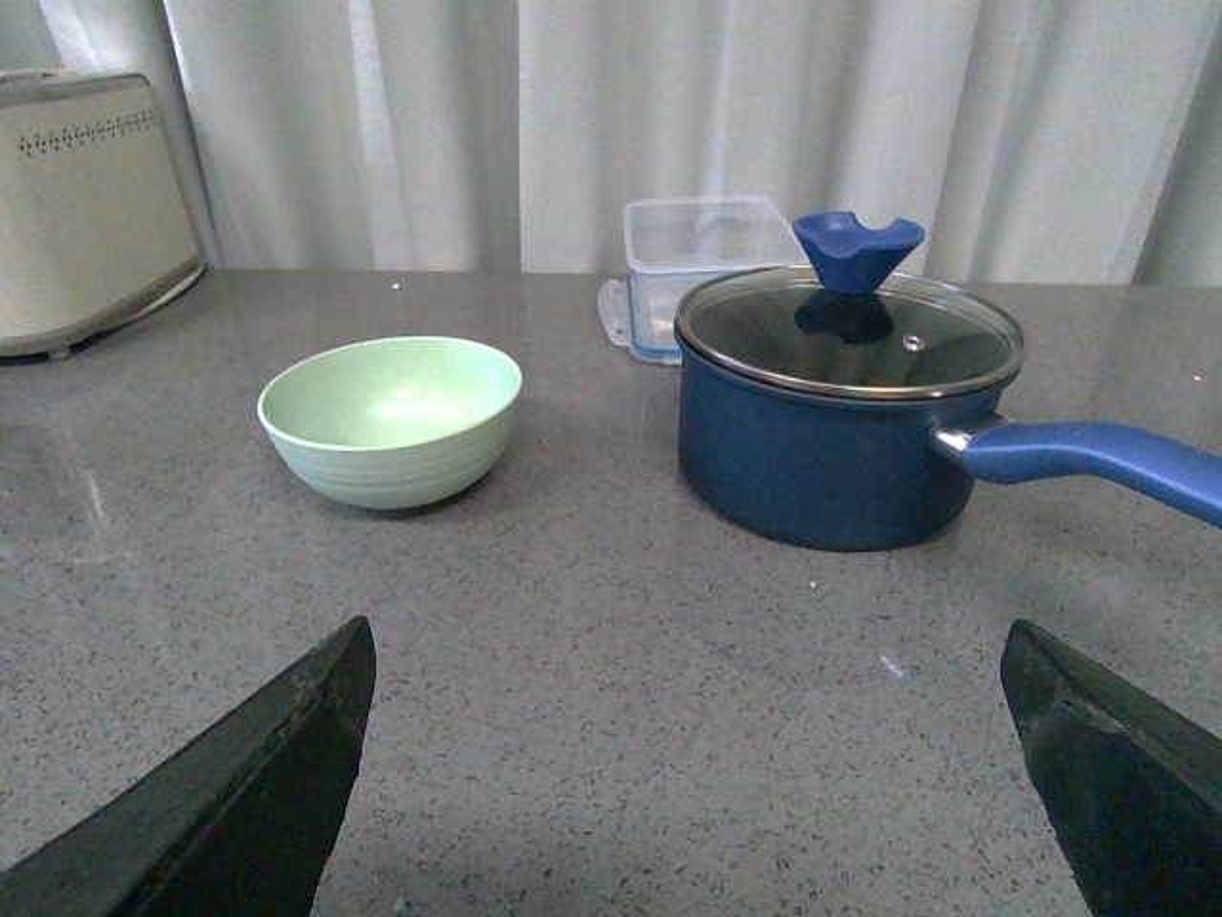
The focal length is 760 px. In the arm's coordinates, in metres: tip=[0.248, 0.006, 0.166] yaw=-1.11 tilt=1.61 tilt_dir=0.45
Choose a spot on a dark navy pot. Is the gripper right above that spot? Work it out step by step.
Dark navy pot: at (850, 405)
Spot straight below the gripper: below the picture
Gap right in the picture: about 0.089 m
Gap up in the picture: about 0.211 m
Picture right, in the arm's axes = (cos(yaw), sin(yaw)) = (cos(-1.11), sin(-1.11)) = (0.445, -0.896)
Picture up, in the arm's axes = (-sin(yaw), cos(yaw)) = (0.896, 0.445)
Move = gap right * picture right + gap up * picture up = 0.089 * (0.445, -0.896) + 0.211 * (0.896, 0.445) = (0.229, 0.014) m
Target = tip + move = (0.248, 0.006) + (0.229, 0.014) = (0.477, 0.020) m
Distance to move = sqrt(0.229^2 + 0.014^2) = 0.229 m
Lined up (within 0.02 m)? 0.229 >= 0.02, so no
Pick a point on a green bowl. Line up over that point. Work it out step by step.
Green bowl: at (392, 419)
Spot straight below the gripper: below the picture
Gap right in the picture: about -0.142 m
Gap up in the picture: about 0.335 m
Picture right, in the arm's axes = (cos(yaw), sin(yaw)) = (cos(-1.11), sin(-1.11)) = (0.445, -0.896)
Picture up, in the arm's axes = (-sin(yaw), cos(yaw)) = (0.896, 0.445)
Move = gap right * picture right + gap up * picture up = -0.142 * (0.445, -0.896) + 0.335 * (0.896, 0.445) = (0.237, 0.276) m
Target = tip + move = (0.248, 0.006) + (0.237, 0.276) = (0.485, 0.282) m
Distance to move = sqrt(0.237^2 + 0.276^2) = 0.364 m
Lined up to begin with (within 0.02 m)? 0.364 >= 0.02, so no
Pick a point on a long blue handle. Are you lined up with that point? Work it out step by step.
Long blue handle: at (1098, 465)
Spot straight below the gripper: below the picture
Gap right in the picture: about 0.162 m
Gap up in the picture: about 0.158 m
Picture right, in the arm's axes = (cos(yaw), sin(yaw)) = (cos(-1.11), sin(-1.11)) = (0.445, -0.896)
Picture up, in the arm's axes = (-sin(yaw), cos(yaw)) = (0.896, 0.445)
Move = gap right * picture right + gap up * picture up = 0.162 * (0.445, -0.896) + 0.158 * (0.896, 0.445) = (0.214, -0.075) m
Target = tip + move = (0.248, 0.006) + (0.214, -0.075) = (0.462, -0.069) m
Distance to move = sqrt(0.214^2 + (-0.075)^2) = 0.227 m
Lined up (within 0.02 m)? 0.227 >= 0.02, so no
